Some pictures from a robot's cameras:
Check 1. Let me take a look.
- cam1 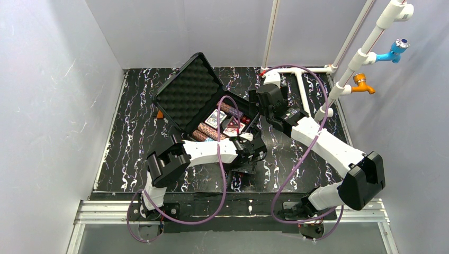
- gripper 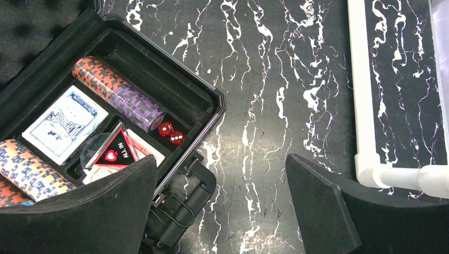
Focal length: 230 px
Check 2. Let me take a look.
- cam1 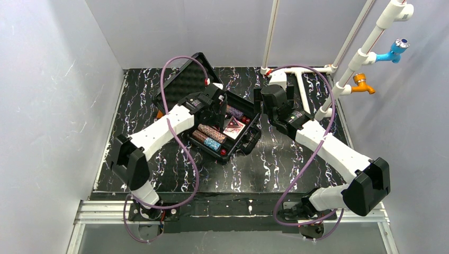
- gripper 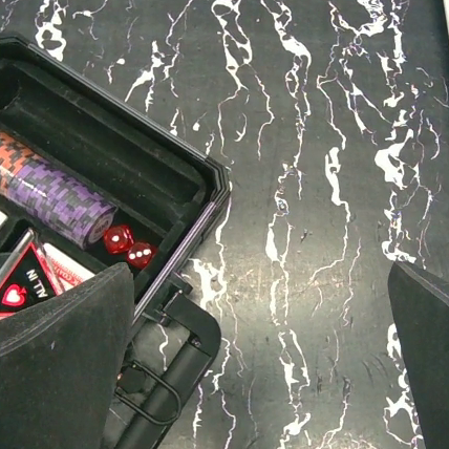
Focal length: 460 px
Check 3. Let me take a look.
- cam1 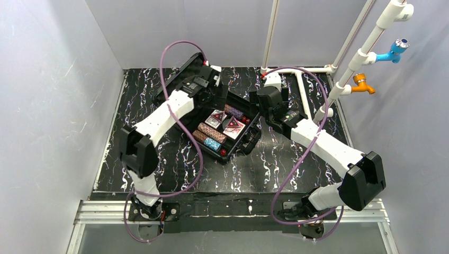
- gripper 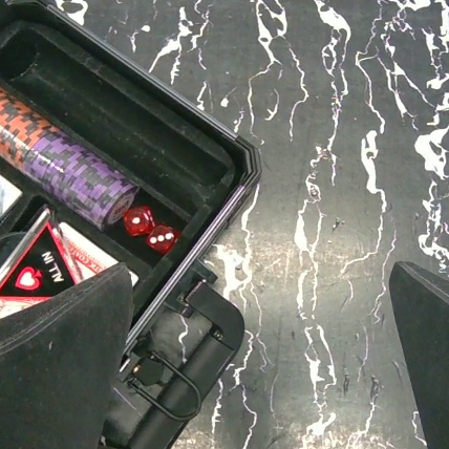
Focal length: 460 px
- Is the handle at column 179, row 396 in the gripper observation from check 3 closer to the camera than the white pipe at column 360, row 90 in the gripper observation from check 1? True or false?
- true
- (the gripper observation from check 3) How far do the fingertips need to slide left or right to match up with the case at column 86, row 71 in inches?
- 5.0 inches left
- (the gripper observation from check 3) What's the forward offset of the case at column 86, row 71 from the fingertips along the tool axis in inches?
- 8.2 inches
